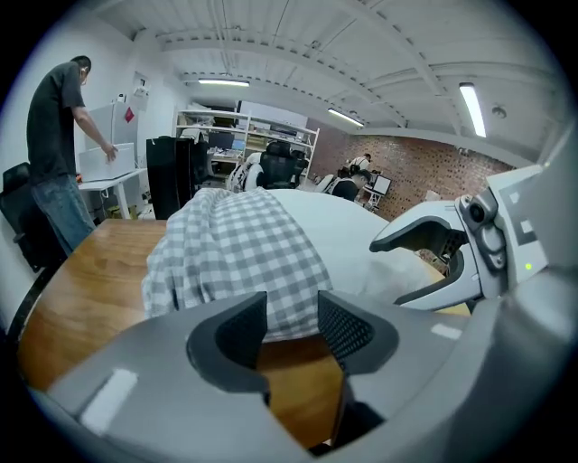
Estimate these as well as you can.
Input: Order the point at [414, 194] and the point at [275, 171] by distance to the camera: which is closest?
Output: the point at [275, 171]
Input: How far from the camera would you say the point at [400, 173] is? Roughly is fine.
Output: 2.8 m
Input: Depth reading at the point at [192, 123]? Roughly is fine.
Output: 2.6 m
